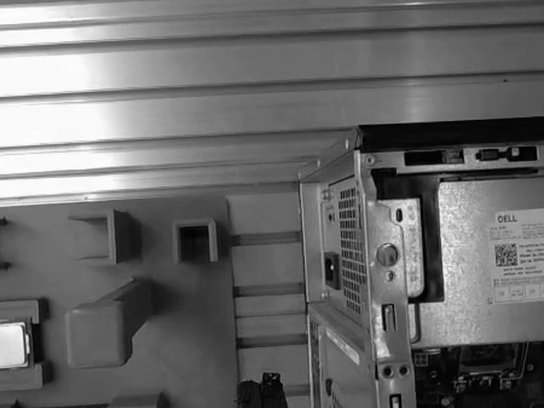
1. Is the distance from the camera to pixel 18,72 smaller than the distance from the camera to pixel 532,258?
no
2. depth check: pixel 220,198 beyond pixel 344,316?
yes
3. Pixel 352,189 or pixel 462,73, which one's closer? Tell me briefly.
Pixel 352,189 is closer.
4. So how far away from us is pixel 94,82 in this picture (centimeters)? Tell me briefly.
It's 37.0 centimetres away.
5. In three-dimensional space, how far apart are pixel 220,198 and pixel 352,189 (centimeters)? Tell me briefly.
They're about 12.4 centimetres apart.
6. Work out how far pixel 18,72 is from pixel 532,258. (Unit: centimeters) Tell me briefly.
It comes to 37.2 centimetres.
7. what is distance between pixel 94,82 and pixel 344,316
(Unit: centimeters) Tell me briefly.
Straight line: 25.8 centimetres.
